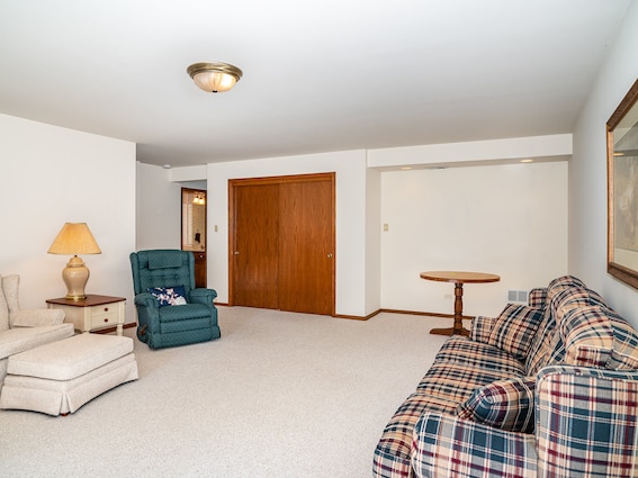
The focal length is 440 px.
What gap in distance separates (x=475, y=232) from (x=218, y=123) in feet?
12.2

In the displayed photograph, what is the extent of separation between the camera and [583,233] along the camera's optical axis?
4.00 meters

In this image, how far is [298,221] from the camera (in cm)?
651

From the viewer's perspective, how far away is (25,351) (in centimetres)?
317

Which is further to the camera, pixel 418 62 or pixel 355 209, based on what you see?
pixel 355 209

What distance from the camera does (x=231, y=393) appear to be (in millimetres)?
3321

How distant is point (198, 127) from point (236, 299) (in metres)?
3.22

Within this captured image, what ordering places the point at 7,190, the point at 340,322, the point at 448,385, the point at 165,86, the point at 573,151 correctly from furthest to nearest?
the point at 340,322, the point at 573,151, the point at 7,190, the point at 165,86, the point at 448,385

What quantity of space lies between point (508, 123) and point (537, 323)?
2.41 m

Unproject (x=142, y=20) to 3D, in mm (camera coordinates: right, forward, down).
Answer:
(-915, 2269, -1129)

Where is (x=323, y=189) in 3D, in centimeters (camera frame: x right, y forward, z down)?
(6, 632, -71)

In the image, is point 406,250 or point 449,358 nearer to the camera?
point 449,358

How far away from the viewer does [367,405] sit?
312 centimetres

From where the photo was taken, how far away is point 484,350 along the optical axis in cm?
293

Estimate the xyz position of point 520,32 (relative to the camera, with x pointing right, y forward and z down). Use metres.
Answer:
(1.10, 2.46, -1.14)

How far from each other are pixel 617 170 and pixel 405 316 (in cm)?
420

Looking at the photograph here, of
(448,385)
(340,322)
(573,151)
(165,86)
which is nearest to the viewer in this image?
(448,385)

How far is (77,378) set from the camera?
296 cm

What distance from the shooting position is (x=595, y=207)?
10.7 ft

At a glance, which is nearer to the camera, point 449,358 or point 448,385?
point 448,385

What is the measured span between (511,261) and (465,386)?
13.6 ft

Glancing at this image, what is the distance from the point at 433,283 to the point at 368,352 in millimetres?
2269

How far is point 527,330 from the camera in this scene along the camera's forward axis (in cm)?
293
